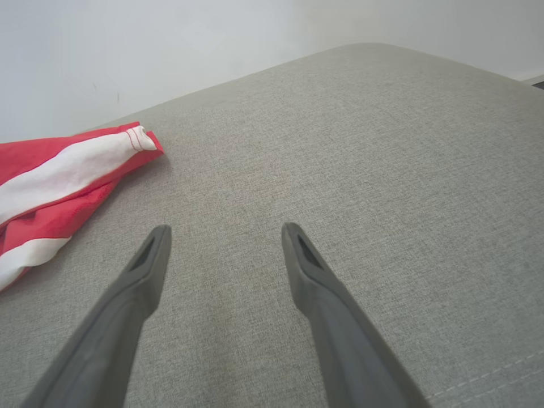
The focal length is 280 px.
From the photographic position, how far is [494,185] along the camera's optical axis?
0.641 ft

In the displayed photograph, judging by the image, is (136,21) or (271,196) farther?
(136,21)

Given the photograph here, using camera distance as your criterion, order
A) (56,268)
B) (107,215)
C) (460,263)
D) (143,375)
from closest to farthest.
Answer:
1. (143,375)
2. (460,263)
3. (56,268)
4. (107,215)

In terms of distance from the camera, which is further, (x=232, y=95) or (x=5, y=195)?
(x=232, y=95)

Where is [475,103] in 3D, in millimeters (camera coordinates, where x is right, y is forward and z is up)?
(176, 264, 87)

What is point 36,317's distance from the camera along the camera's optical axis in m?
0.163

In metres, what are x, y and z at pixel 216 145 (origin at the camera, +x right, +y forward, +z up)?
(-0.055, 0.271, 0.057)

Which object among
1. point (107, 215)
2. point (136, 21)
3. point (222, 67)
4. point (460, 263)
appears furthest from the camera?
point (222, 67)

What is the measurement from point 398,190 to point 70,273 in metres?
0.244

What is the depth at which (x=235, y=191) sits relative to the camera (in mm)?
220

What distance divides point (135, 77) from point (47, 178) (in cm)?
44.8

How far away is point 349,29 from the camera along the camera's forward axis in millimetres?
635

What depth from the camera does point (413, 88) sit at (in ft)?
0.991

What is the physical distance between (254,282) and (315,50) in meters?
0.618

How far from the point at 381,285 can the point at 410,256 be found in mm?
26

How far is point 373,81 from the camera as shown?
328mm

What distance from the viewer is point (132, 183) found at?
24.4 centimetres

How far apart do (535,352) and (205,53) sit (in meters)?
0.645

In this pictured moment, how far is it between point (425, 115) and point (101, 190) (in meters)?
0.285

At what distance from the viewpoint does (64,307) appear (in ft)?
0.543

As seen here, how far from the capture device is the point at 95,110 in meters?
0.574

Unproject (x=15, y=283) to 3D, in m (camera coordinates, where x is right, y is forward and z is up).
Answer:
(-0.198, 0.182, -0.060)

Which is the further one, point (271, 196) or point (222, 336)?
point (271, 196)
